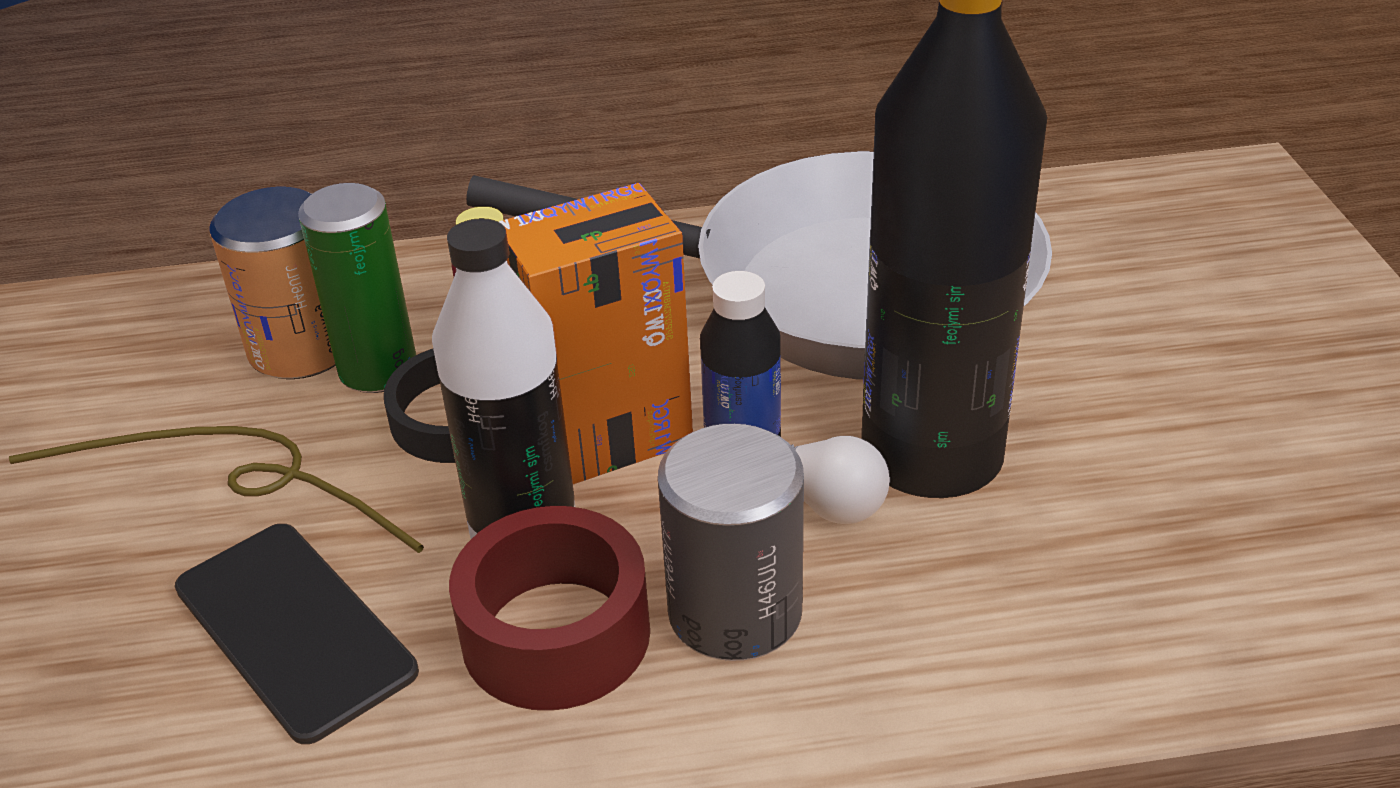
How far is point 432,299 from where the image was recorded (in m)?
1.052

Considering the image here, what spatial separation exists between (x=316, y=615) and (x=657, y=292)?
0.857ft

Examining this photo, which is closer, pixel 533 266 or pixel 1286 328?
pixel 533 266

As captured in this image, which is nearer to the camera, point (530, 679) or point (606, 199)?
point (530, 679)

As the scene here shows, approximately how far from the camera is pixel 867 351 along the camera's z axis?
2.798 ft

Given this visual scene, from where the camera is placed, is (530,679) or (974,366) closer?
(530,679)

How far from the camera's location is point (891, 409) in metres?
0.848

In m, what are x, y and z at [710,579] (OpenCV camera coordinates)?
(0.005, 0.094, 0.743)

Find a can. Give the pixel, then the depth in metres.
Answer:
(732,540), 0.723 metres

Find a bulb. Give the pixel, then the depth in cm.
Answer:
(843, 478), 82.9 cm

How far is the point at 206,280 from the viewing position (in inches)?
42.58

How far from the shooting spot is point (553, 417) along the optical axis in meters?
0.802

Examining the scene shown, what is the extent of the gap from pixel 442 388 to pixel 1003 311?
30.6 centimetres

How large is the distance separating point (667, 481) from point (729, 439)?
1.72 inches

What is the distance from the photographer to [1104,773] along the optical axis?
2.396 feet

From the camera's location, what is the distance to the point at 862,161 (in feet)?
3.605

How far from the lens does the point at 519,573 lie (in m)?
0.819

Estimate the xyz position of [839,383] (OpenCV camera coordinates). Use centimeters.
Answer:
(9.1, -0.7, 96.2)

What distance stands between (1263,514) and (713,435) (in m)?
0.338
